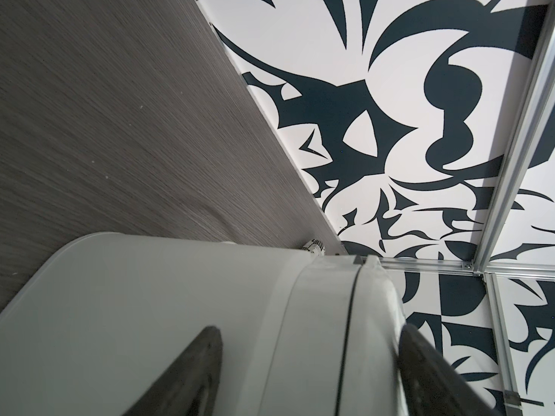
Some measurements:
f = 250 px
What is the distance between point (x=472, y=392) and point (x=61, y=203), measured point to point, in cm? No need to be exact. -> About 26 cm.
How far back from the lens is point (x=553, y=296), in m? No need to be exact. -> About 0.68 m.
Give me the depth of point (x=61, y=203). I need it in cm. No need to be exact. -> About 21 cm.
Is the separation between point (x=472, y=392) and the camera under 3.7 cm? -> Nope.
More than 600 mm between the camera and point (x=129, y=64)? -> Nope.
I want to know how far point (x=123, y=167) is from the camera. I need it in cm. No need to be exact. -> About 24 cm.
